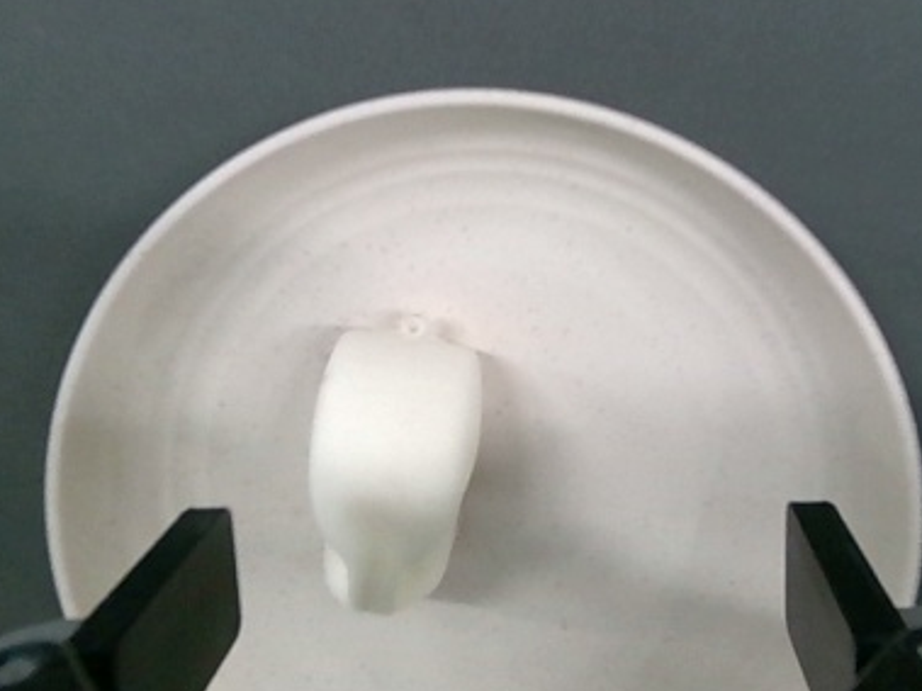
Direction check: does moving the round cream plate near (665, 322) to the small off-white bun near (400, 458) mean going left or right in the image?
Left

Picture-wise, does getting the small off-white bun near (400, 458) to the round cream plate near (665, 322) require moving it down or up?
Up

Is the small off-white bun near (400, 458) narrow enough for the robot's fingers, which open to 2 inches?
Yes

